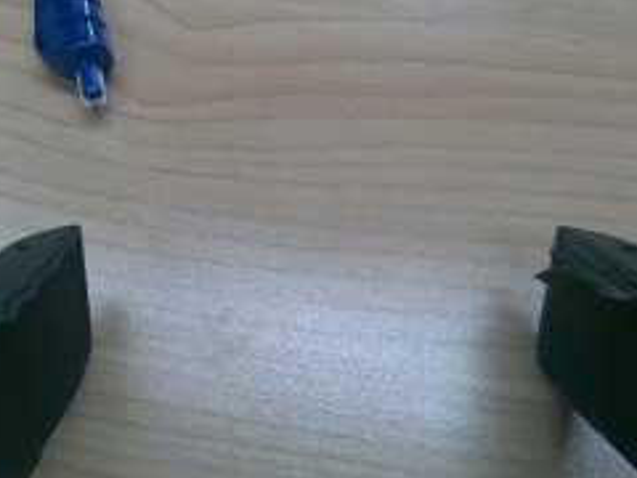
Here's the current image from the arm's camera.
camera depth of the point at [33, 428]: 0.070m
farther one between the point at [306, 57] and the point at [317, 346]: the point at [306, 57]
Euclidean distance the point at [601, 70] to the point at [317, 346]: 0.095m
